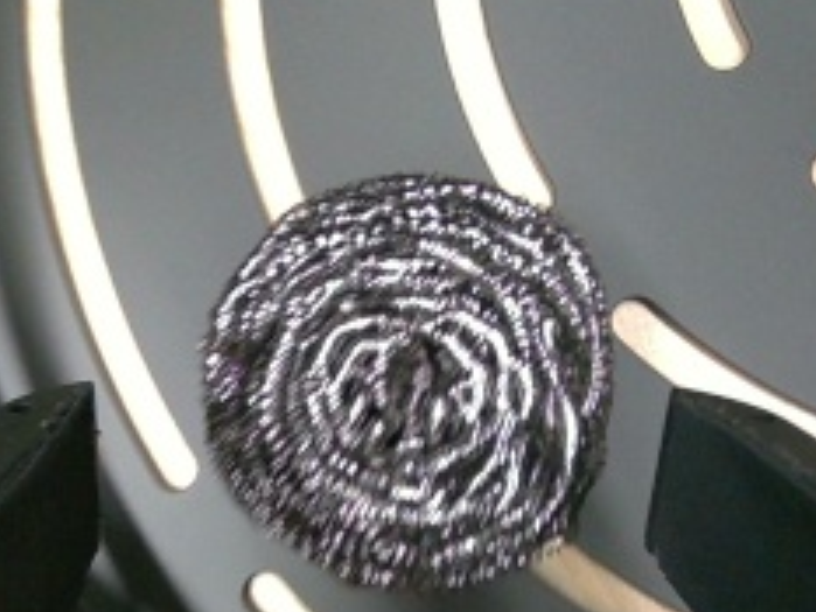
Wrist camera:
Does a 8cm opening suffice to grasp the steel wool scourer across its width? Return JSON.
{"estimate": true}
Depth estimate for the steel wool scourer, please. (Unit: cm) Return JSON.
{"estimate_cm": 9.8}
